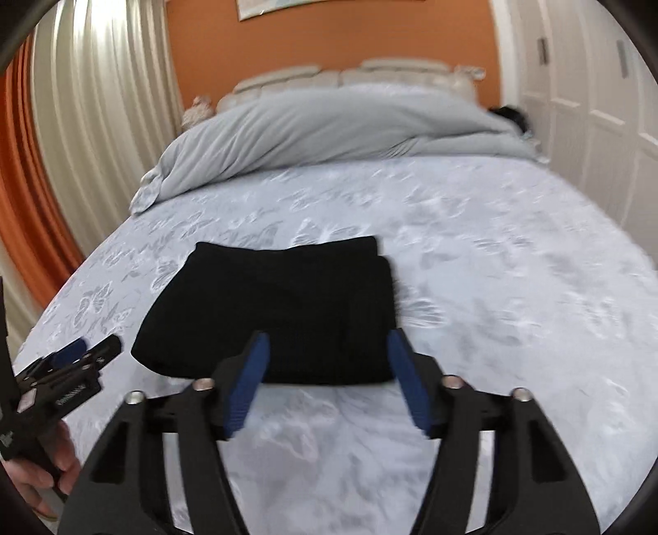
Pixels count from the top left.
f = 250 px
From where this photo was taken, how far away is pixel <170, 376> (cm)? 22.0
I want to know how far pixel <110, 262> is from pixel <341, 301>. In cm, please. 65.9
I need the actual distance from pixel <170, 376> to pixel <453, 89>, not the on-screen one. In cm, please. 187.9
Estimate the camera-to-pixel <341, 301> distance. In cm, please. 28.4
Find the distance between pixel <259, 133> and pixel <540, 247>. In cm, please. 81.1
